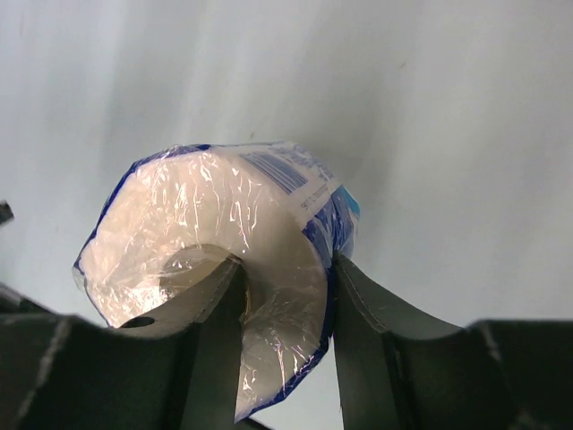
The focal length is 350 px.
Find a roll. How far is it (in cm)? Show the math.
Position in the image: (263, 203)
Edges: (124, 175), (331, 329)
Apparent size = sqrt((331 - 124)^2 + (329 - 175)^2) = 258 px
Physical size: about 9.9 cm
Depth = focal length * physical size / apparent size = 350 * 9.9 / 258 = 13.4 cm
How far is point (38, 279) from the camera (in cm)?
40.9
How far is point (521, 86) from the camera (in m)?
0.232
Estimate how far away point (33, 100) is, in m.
0.402
